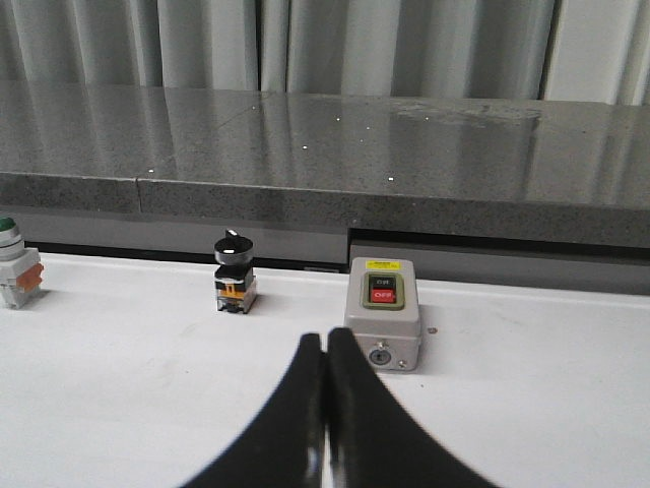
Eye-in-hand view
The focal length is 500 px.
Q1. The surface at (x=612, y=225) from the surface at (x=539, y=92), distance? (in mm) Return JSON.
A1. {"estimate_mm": 673}

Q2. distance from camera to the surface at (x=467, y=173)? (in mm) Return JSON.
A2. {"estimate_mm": 559}

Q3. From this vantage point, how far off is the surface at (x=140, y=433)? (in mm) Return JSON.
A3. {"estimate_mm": 338}

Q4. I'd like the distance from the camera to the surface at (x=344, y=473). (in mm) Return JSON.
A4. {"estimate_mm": 70}

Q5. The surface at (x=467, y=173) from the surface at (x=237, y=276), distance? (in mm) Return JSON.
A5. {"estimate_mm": 283}

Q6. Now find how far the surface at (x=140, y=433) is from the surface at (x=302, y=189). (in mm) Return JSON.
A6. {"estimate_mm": 262}

